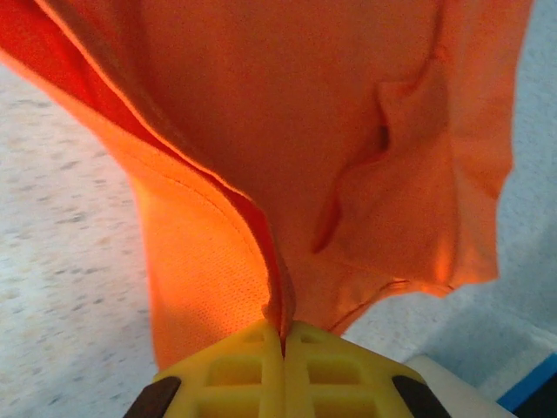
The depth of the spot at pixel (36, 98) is 14.7 centimetres.
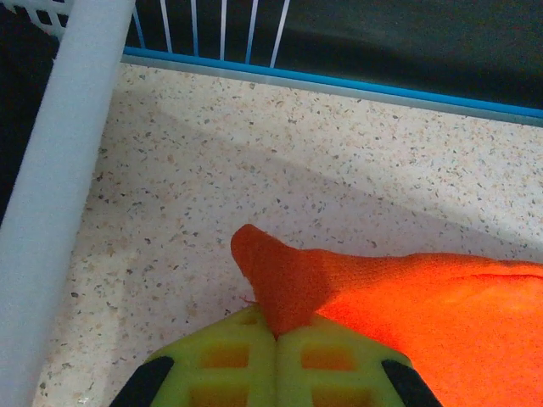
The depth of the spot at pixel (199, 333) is 7.4 centimetres.
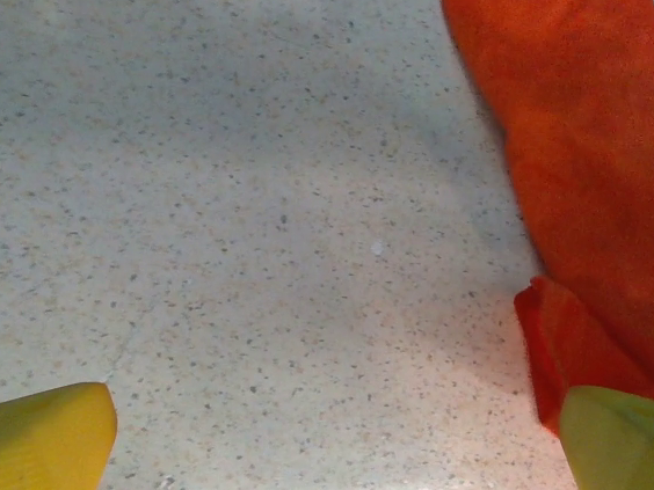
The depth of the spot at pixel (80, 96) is 26.4 centimetres.
